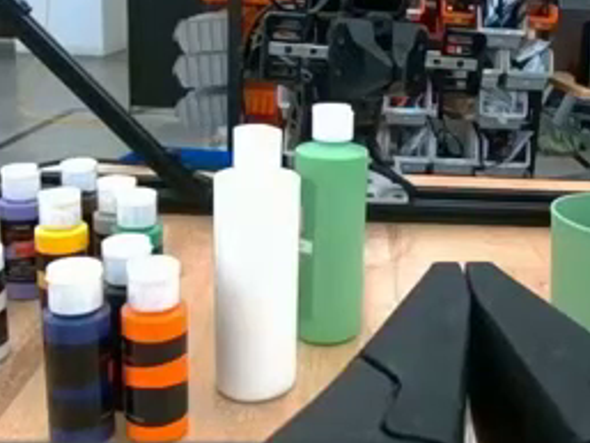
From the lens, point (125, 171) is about 0.86 meters away.
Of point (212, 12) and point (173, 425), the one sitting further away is point (212, 12).
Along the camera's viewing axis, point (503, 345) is 0.08 meters out.
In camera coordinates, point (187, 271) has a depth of 0.64 meters.
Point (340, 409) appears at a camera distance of 0.07 meters.
